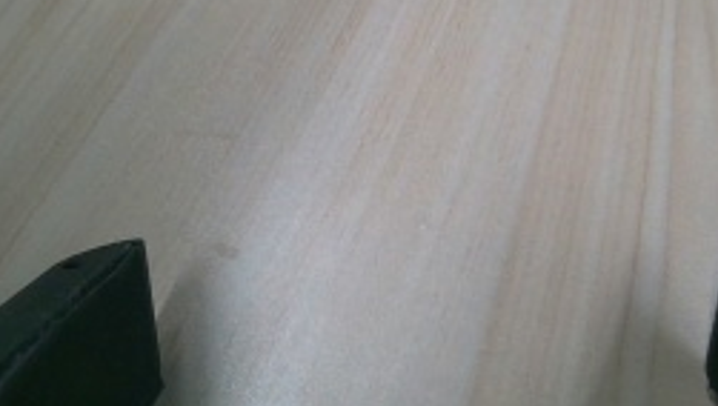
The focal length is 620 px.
**Estimate the distance between the camera and point x=593, y=355. Round it. Write numbers in words.**
Ten centimetres.

**Give me the range from the camera to point x=584, y=172. Round it. Write numbers in words.**
Twelve centimetres.

**I need the actual distance from point x=584, y=172 to point x=424, y=355, not the on-screen one. Round it. Write numbers in words.**
Five centimetres.

**Please tell me the depth of point x=444, y=253 as seen from the camera. Round it. Write numbers in words.**
Eleven centimetres.

**For this image, determine the depth of point x=24, y=281. Round it. Write numbers in words.**
Ten centimetres.

**Report the point-to-point distance between point x=599, y=98 and point x=24, y=281. Round it. Write numbers in words.**
Eleven centimetres.

